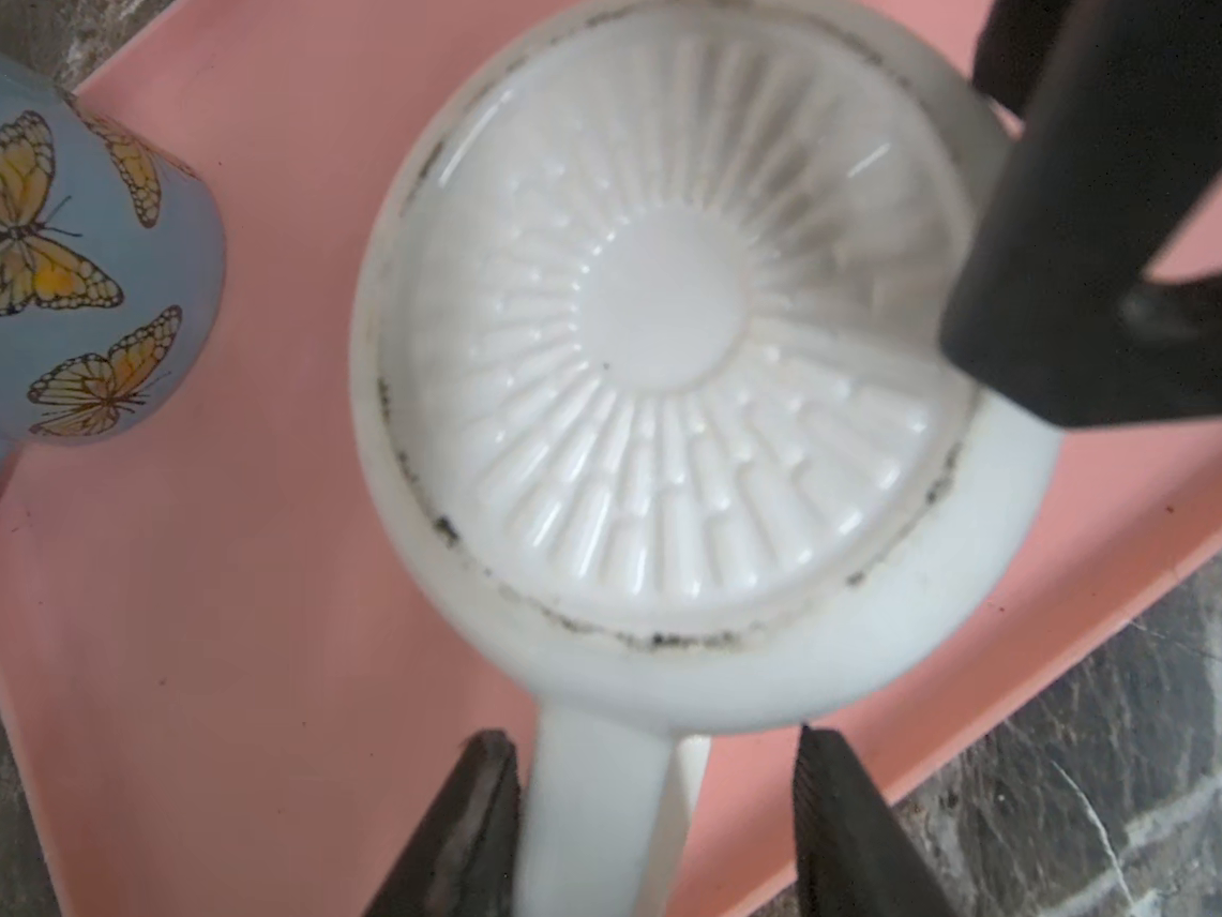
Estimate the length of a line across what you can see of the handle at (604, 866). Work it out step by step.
Physical size ≈ 1.9 cm
Edges: (518, 847), (672, 882)
Size in pixels = √((672 − 518)² + (882 − 847)²) = 158 px
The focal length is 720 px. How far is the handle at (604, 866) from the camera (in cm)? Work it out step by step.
Depth = focal length × physical size ÷ size in pixels = 720 × 1.9 ÷ 158 = 8.7 cm
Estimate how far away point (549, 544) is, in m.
0.08
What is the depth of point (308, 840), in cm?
16.9
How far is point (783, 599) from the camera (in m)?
0.07
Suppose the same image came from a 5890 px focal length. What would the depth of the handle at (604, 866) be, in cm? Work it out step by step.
Depth = focal length × physical size ÷ size in pixels = 5890 × 1.9 ÷ 158 = 70.8 cm
